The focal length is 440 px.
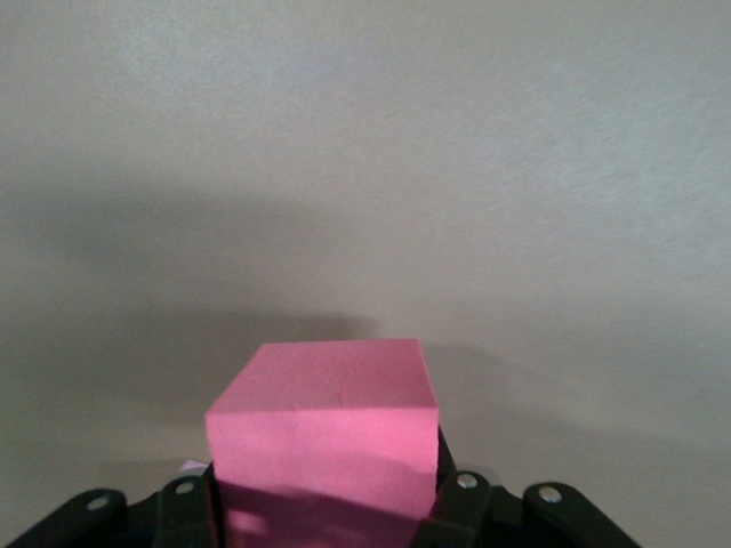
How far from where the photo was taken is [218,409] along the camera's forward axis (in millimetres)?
113

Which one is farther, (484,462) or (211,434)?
(484,462)

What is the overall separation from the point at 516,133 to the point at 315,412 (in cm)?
14.7

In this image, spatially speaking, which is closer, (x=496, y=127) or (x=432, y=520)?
(x=432, y=520)

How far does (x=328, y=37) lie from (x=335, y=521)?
18.1 centimetres

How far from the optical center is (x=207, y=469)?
0.405 ft

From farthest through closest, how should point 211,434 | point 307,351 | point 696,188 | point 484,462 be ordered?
point 484,462, point 696,188, point 307,351, point 211,434

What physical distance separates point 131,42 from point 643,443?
0.30m

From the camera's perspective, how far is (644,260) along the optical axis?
0.645 feet

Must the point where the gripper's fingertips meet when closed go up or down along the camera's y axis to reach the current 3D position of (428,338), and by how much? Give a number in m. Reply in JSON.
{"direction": "up", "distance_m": 0.030}

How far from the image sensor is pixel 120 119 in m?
0.20

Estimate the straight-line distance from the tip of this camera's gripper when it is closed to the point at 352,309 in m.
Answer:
0.06

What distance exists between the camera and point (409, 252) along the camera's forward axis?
20.3cm

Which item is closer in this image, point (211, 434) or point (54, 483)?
point (211, 434)

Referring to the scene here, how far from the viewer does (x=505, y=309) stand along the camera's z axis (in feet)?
0.67

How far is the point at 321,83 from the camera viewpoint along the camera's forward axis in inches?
7.52

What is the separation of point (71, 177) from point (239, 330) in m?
0.11

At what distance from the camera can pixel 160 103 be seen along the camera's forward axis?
0.20m

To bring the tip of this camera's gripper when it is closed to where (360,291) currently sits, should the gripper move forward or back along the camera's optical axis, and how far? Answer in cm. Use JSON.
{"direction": "forward", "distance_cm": 4.3}

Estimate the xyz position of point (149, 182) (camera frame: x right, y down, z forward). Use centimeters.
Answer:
(-10.2, -4.4, 20.5)

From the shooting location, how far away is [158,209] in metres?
0.21

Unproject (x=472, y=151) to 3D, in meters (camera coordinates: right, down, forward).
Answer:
(0.045, -0.054, 0.192)

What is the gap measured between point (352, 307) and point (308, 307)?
21mm

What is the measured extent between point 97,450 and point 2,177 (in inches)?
5.74

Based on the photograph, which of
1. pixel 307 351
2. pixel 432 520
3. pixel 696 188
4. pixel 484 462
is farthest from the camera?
pixel 484 462

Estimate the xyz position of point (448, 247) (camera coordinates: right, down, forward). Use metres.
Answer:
(0.036, -0.013, 0.201)

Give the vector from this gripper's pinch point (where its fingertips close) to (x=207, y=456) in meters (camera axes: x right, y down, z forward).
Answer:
(-0.073, 0.035, 0.066)
